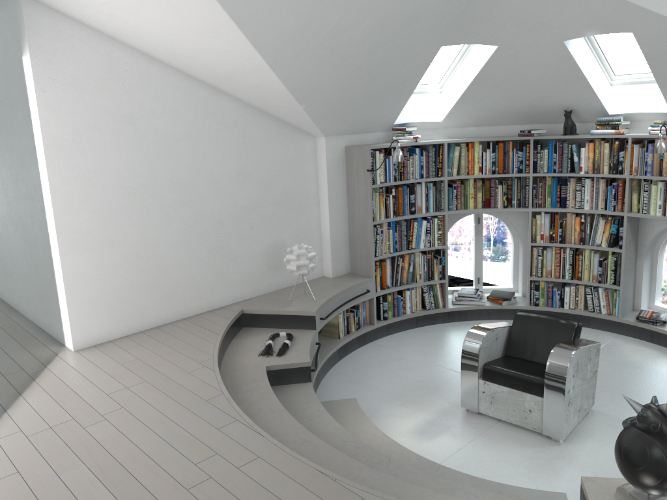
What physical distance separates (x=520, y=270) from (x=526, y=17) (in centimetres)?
307

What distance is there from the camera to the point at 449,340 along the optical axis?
606 centimetres

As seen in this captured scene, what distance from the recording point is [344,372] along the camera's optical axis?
544 cm

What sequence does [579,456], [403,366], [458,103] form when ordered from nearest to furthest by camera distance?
[579,456] < [403,366] < [458,103]

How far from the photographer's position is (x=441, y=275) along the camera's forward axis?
6.45 m

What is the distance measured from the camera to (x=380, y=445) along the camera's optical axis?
3.92 meters

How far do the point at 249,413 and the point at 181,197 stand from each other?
2037 mm

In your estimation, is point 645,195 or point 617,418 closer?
point 617,418

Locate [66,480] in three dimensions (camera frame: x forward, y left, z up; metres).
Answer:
(2.85, 1.31, -1.22)

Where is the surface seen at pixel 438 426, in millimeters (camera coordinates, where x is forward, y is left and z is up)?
(4449, -811, -1491)

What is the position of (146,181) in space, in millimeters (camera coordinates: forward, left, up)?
(4695, 1523, 418)

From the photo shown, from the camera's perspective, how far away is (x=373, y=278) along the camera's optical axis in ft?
19.8

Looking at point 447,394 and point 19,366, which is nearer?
point 19,366

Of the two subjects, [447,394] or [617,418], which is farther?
[447,394]

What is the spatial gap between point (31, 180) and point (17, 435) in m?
2.03

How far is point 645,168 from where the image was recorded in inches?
220

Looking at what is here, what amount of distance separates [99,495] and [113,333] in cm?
210

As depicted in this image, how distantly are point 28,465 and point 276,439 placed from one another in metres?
1.31

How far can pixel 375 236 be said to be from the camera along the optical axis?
598cm

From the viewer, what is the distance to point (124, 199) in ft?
15.1

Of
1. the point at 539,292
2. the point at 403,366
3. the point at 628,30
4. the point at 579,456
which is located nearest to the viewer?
the point at 579,456

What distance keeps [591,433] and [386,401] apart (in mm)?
1576

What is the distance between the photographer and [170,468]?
9.51 feet
